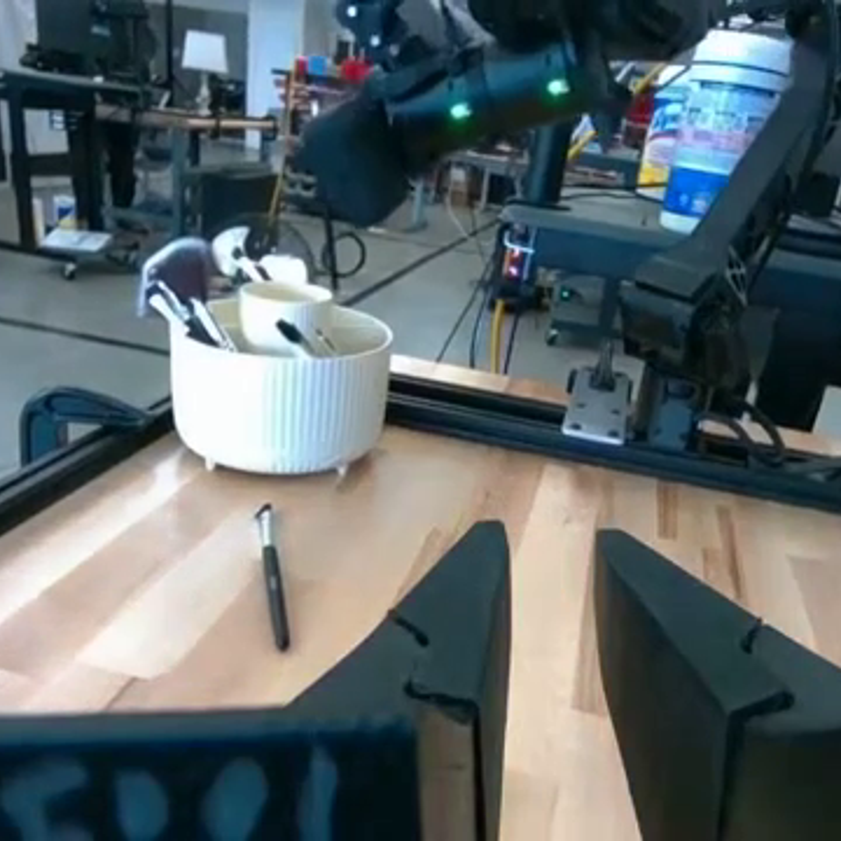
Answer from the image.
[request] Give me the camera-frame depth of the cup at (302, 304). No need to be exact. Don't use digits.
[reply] forty-nine centimetres
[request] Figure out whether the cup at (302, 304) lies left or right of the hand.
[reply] left
